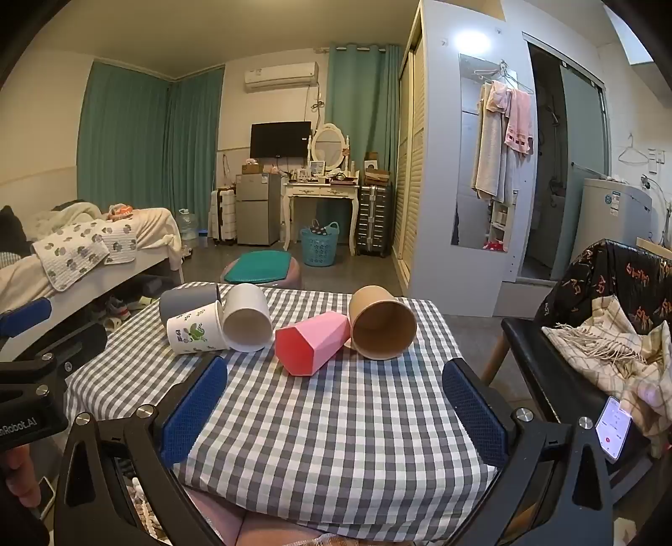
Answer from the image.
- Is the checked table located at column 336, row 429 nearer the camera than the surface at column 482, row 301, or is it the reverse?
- the checked table located at column 336, row 429
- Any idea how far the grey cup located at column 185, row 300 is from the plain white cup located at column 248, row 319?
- approximately 118 mm
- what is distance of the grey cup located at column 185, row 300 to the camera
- approximately 350 mm
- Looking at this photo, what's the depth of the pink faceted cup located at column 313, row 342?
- approximately 286 mm
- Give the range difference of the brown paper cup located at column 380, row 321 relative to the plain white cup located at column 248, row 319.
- approximately 65 mm
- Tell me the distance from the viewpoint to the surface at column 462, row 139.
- approximately 1148 mm
